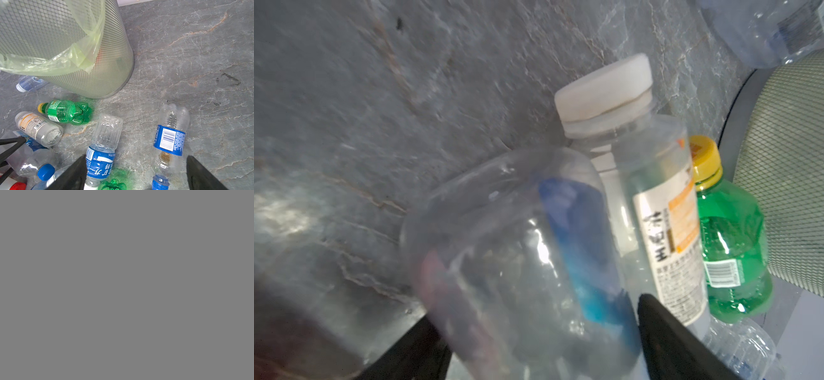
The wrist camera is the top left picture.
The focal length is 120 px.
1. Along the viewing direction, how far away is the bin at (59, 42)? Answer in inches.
around 5.7 inches
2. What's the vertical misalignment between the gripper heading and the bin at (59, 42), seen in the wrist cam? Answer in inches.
3.1 inches up
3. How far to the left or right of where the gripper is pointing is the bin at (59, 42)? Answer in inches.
3.7 inches left
